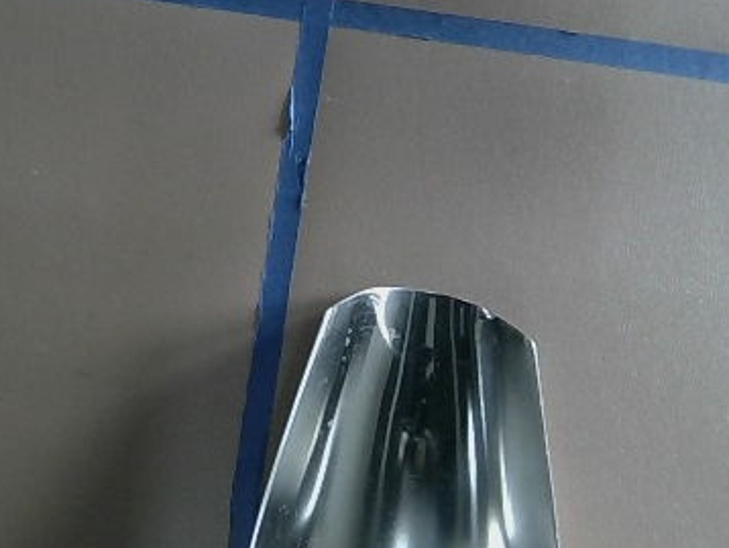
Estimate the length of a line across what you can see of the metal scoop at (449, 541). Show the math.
Physical size ≈ 9.7 cm
Edges: (253, 541), (556, 541)
Size in pixels = 556 - 253 = 303 px
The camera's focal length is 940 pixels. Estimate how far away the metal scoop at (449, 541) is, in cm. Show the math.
Depth = focal length · physical size / size in pixels = 940 · 9.7 / 303 = 30.1 cm
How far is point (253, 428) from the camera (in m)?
0.331
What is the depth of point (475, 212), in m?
0.331
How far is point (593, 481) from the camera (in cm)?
33.1
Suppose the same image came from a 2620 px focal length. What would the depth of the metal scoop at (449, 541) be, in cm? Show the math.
Depth = focal length · physical size / size in pixels = 2620 · 9.7 / 303 = 83.9 cm
